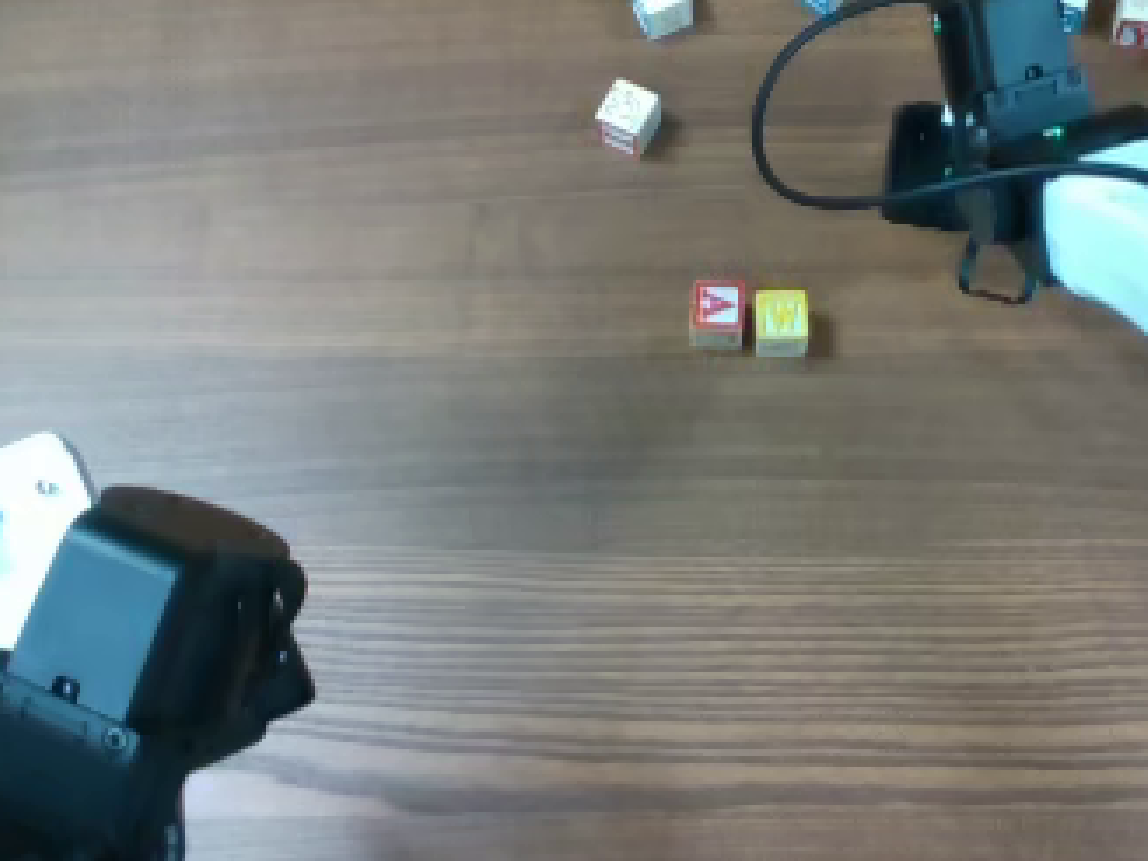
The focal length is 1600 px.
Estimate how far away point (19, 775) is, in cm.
44.1
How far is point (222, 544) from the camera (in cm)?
45.9
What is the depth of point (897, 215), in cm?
87.8
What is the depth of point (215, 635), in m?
0.460
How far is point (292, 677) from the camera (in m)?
0.599
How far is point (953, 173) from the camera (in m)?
0.830
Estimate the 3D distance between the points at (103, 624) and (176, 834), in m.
0.075
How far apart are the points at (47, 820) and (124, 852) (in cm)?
3.6
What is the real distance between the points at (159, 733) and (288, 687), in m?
0.141
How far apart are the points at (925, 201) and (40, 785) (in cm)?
58.2
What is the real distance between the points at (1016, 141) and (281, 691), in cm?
39.1
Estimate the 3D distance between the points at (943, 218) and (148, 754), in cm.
55.7
